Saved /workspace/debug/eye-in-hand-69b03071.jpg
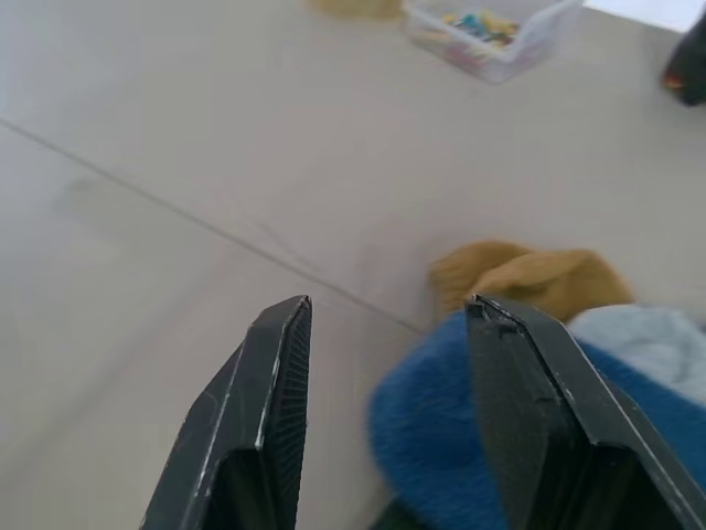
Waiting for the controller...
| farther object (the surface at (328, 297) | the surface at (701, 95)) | The surface at (701, 95). |
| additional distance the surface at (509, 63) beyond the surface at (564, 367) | 26.9 centimetres. |
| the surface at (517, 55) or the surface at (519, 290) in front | The surface at (519, 290). |
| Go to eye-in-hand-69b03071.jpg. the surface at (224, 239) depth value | 22.5 centimetres. |
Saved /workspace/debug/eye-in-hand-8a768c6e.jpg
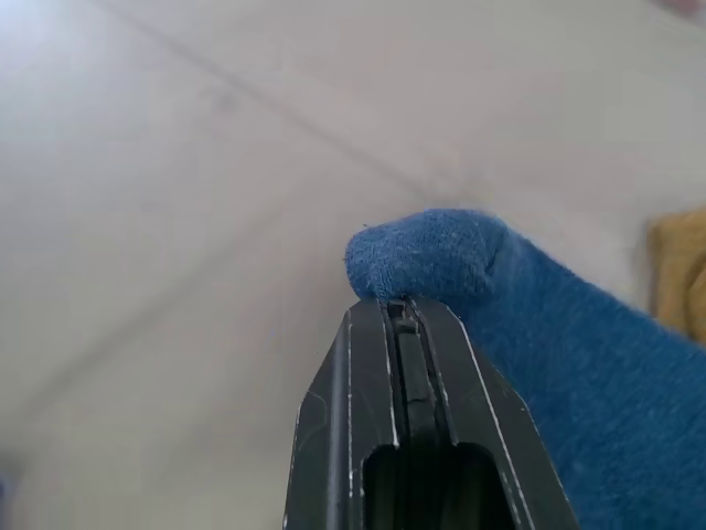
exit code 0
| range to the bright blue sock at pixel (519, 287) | 11.2 centimetres. |
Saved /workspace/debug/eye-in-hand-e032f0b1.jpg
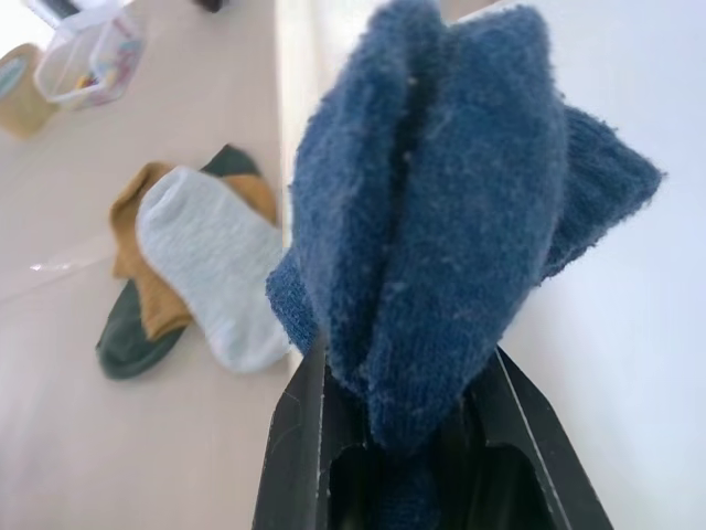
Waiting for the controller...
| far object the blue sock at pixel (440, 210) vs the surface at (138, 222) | The surface at (138, 222). |
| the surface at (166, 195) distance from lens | 32.7 centimetres. |
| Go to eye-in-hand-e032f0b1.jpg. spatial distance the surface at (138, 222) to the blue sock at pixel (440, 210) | 31.9 centimetres. |
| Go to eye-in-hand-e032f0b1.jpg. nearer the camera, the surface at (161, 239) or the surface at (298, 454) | The surface at (298, 454). |
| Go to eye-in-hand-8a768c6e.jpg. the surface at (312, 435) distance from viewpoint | 5.8 centimetres. |
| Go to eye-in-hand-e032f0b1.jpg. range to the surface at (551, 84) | 6.3 centimetres. |
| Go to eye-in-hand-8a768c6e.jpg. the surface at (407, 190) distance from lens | 18.7 centimetres. |
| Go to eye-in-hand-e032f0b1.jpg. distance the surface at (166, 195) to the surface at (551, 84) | 31.2 centimetres. |
